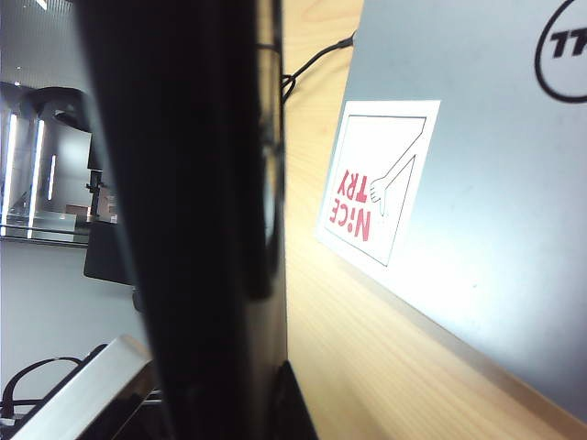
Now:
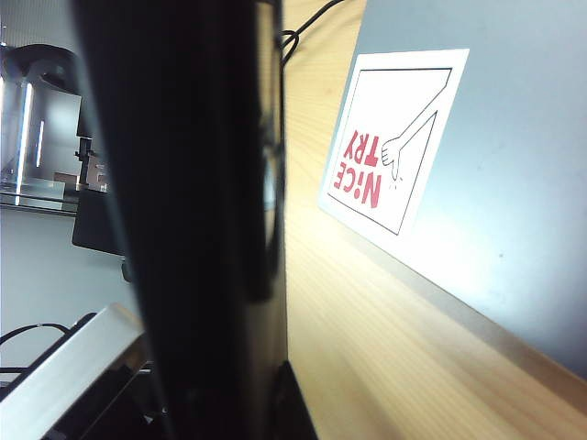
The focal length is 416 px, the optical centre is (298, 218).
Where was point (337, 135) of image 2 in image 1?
[331, 172]
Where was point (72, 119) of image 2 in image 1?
[84, 154]
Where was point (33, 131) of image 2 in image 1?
[45, 165]
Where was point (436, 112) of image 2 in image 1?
[414, 156]
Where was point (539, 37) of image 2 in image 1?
[497, 92]
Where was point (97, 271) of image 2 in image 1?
[108, 302]
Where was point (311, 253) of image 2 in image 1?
[312, 283]
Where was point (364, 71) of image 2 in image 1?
[352, 117]
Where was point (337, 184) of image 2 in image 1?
[332, 219]
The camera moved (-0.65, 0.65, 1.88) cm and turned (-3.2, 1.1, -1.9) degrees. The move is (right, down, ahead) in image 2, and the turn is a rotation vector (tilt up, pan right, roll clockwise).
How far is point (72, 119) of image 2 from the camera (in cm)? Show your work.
In image 1: (84, 154)
Lens distortion: small
Corrected for the turn = (84, 154) rotated by (3.2, -1.1, 1.9) degrees = (74, 122)
Shift in y = 122 - 119 = 3 px, too small to triangulate
Depth by eye: about 467.2 cm
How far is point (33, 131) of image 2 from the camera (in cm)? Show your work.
In image 1: (45, 165)
Lens distortion: small
Corrected for the turn = (45, 165) rotated by (3.2, -1.1, 1.9) degrees = (34, 132)
Shift in x = 34 - 33 = 1 px, too small to triangulate
Depth by eye: about 454.9 cm
